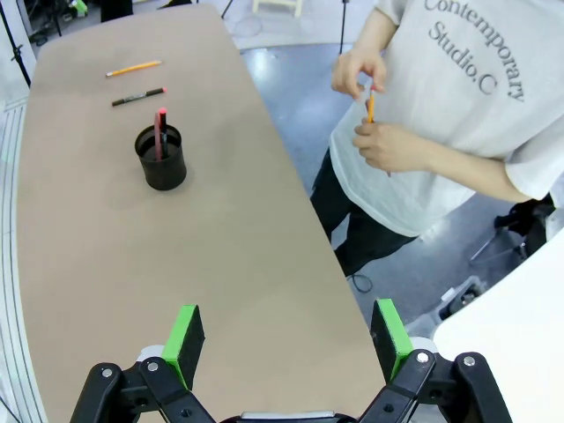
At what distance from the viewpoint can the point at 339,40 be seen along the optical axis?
242.3cm

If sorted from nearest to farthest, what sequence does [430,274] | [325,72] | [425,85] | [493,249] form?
[425,85], [430,274], [493,249], [325,72]

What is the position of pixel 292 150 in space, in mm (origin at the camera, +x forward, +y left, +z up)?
(1828, -55, 395)

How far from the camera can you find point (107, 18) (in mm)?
1544

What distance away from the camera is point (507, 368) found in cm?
53.2

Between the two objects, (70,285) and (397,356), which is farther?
(70,285)

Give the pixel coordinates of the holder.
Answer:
(164, 162)

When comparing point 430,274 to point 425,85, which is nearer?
point 425,85

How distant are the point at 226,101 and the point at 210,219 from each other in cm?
29.8

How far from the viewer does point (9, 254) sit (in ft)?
1.878

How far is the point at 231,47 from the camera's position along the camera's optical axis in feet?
2.578

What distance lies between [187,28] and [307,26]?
6.670ft

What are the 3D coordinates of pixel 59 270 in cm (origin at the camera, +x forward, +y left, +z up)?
(47.7, 40.6, -9.6)

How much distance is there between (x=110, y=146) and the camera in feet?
1.964

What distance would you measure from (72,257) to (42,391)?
0.258 metres

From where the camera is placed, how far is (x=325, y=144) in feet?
6.199

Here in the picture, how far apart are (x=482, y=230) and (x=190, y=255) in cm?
197.3

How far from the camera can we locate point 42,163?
0.554 m
